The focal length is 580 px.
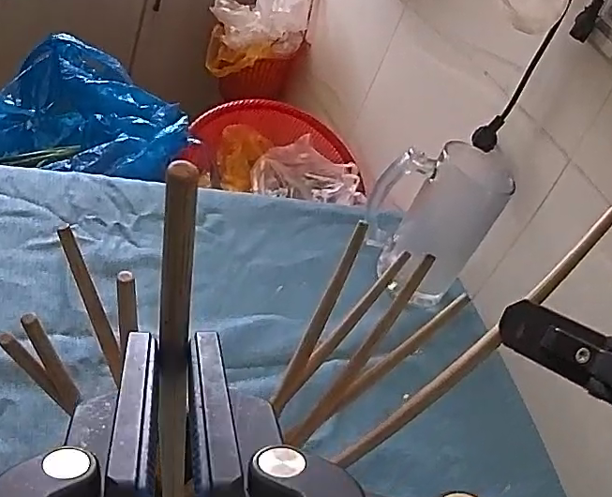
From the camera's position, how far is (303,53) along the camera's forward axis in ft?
4.180

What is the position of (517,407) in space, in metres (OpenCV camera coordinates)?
(0.214, 0.156, 0.529)

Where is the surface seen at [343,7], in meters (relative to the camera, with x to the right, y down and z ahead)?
(0.093, -0.488, 1.113)

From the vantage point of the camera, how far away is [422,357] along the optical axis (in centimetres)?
52.6

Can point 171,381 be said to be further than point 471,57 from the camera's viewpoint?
No

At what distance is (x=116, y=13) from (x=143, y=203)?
94.1 centimetres

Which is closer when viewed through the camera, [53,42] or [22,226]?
[22,226]

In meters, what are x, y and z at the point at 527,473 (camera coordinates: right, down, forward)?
(0.210, 0.202, 0.472)

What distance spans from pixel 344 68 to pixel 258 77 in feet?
0.692

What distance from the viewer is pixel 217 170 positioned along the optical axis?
0.849 m

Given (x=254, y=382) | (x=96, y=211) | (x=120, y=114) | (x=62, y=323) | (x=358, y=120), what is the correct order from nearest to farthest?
(x=62, y=323), (x=254, y=382), (x=96, y=211), (x=120, y=114), (x=358, y=120)

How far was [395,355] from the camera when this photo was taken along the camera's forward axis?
25.8 centimetres

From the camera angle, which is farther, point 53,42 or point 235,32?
point 235,32

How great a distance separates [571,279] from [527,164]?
0.161 meters

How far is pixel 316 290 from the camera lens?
53.7 centimetres

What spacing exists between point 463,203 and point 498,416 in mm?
201

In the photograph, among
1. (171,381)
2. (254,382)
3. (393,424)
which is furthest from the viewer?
(254,382)

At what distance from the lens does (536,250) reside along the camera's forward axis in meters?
0.697

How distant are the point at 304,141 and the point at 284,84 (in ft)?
1.281

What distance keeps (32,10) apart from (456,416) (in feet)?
4.080

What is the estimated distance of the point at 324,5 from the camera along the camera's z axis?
3.890 ft

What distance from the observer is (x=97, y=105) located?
2.549ft

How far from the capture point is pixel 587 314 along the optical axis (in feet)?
2.040
